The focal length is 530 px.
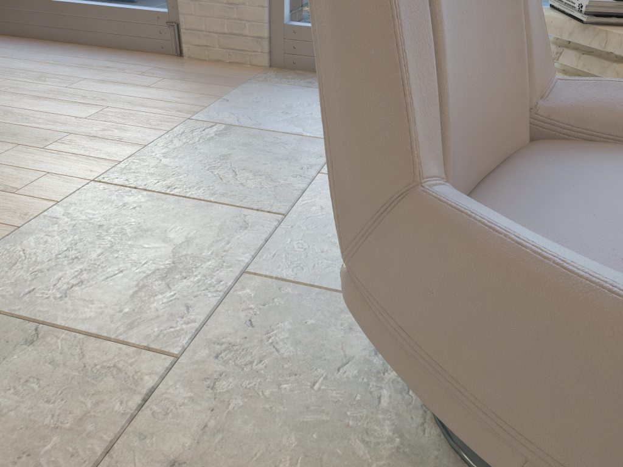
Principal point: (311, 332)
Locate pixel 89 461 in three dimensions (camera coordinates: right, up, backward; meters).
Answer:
(-0.39, -0.23, -0.93)

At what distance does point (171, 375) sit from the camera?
3.61 feet

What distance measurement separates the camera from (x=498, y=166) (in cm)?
98

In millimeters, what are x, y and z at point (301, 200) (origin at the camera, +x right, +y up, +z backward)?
(-33, 436, -1751)

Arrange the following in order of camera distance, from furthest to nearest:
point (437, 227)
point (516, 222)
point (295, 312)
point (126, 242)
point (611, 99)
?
point (126, 242)
point (295, 312)
point (611, 99)
point (516, 222)
point (437, 227)

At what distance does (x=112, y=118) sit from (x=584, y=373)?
232 centimetres

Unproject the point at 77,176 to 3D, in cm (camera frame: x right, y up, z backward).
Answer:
(-81, 54, -183)

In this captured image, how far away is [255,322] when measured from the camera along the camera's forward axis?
4.08 feet

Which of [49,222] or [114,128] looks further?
[114,128]

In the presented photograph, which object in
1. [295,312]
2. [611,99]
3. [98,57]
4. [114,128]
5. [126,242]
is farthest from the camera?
[98,57]

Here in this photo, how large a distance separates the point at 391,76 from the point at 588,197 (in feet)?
1.36

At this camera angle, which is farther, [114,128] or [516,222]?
[114,128]

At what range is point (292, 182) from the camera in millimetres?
1860

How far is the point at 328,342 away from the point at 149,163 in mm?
1164

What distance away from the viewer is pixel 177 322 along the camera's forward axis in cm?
123

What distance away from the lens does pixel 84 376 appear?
3.57ft

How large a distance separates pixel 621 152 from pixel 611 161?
6cm

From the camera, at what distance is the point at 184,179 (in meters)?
1.84

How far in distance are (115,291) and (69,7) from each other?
9.30 feet

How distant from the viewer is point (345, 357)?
1.16 m

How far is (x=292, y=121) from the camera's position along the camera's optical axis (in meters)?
2.36

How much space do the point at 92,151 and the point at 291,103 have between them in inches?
39.7

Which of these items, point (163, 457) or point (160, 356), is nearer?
point (163, 457)
